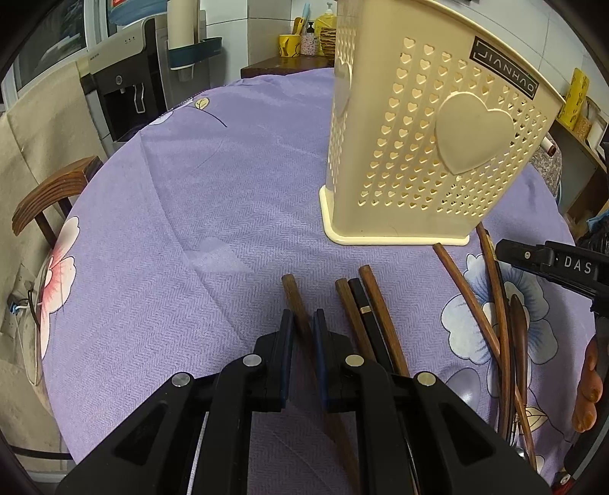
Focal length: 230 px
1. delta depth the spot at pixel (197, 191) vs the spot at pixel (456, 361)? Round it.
~0.07 metres
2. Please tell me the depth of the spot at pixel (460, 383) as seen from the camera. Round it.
~0.11 metres
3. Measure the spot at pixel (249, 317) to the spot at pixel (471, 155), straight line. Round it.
~0.16 metres
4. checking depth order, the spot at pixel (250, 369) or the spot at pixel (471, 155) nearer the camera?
the spot at pixel (250, 369)
